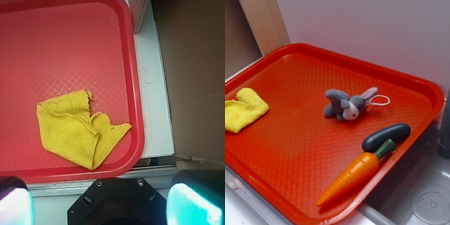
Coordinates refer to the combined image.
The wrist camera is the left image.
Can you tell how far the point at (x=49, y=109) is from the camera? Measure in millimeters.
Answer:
302 millimeters
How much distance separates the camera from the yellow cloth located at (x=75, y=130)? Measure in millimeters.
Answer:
303 millimeters
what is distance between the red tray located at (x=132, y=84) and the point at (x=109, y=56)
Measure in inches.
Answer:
2.6 inches
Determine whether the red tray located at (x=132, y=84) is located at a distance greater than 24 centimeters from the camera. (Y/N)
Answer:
Y
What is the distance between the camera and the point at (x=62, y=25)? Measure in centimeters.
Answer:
33.4 centimeters
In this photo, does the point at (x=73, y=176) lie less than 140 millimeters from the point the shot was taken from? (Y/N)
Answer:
N
